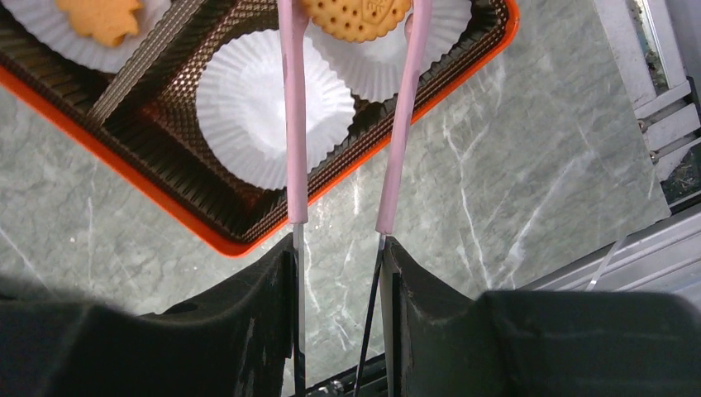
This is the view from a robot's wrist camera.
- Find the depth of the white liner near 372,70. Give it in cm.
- I'd estimate 20.6 centimetres.
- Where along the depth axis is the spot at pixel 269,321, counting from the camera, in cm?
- About 9.0 centimetres.
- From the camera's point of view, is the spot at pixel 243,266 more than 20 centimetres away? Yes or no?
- Yes
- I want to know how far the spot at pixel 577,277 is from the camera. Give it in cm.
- Looks like 29.4 centimetres.
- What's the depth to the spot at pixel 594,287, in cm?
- It's about 29.2 centimetres away.
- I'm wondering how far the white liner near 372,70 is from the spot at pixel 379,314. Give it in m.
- Around 0.207 metres.
